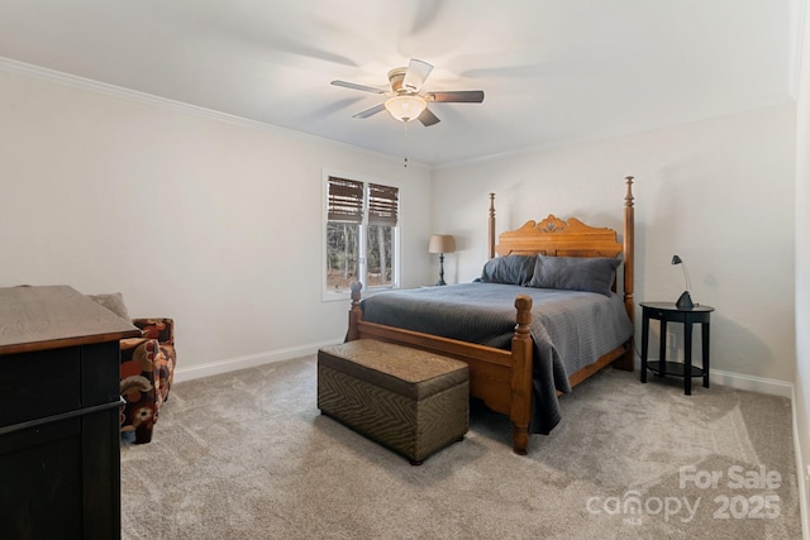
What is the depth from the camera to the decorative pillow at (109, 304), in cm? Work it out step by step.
Opposite edges: (88, 295), (130, 321)
Physical span across the line of sight ≈ 33.6 cm
Span in pixels = √((130 − 88)² + (321 − 295)²) = 49 px
Focal length ≈ 390 px
Distance from the camera = focal length × physical span / span in pixels = 390 × 33.6 / 49 = 267.4 cm
